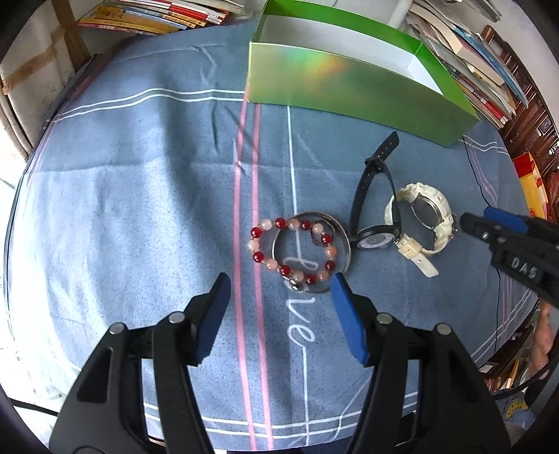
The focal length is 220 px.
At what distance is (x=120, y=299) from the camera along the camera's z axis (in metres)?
0.128

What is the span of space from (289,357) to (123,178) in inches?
8.10

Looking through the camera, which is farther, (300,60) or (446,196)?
(446,196)

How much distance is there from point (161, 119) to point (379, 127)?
0.238m

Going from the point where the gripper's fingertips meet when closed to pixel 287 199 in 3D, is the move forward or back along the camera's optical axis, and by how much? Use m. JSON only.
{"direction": "forward", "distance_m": 0.039}

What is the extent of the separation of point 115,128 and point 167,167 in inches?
4.26

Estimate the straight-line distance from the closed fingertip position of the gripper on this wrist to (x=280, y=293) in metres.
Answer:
0.023

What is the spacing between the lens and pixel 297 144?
18.8 centimetres

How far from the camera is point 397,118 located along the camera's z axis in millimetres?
196

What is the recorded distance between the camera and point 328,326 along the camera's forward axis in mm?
143

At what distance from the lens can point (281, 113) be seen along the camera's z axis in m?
0.198

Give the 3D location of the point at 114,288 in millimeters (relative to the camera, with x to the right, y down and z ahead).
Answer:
(-134, 54, 130)

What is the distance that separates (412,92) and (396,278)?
180mm

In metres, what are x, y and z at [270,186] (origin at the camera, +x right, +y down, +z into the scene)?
(-0.007, -0.028, 0.171)

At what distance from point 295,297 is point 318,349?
0.147 feet

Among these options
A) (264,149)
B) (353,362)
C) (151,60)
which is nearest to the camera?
(353,362)

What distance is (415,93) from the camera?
153mm

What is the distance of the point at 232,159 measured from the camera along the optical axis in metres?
0.174

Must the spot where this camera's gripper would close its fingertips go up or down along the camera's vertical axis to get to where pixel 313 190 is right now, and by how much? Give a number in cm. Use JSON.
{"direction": "up", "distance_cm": 6.0}

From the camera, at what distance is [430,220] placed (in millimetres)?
161

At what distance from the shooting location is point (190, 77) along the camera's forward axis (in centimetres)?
20.4

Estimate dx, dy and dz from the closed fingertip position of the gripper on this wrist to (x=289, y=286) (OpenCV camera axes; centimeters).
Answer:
(0.7, 1.1, 1.9)

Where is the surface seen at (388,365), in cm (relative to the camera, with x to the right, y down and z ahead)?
(3.3, 4.4, 4.8)

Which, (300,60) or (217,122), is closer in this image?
(300,60)

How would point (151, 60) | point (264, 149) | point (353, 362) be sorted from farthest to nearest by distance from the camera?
point (151, 60) > point (264, 149) > point (353, 362)

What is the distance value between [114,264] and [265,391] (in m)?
0.154

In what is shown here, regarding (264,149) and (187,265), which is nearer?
(187,265)
